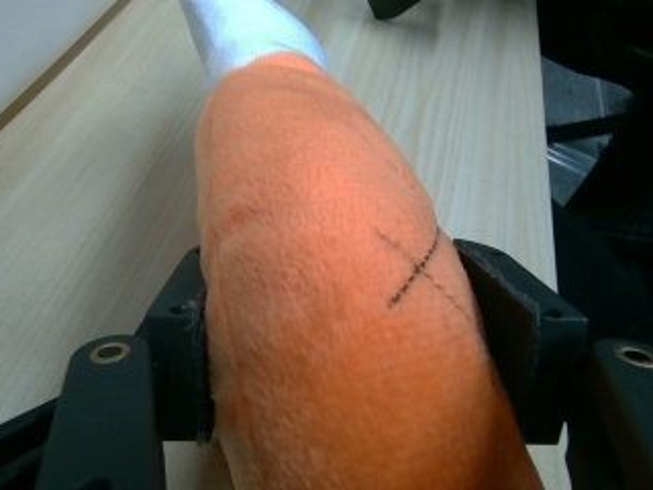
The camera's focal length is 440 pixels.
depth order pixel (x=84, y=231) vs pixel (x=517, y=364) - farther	pixel (x=84, y=231)
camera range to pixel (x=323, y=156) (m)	0.08
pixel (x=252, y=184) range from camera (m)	0.08
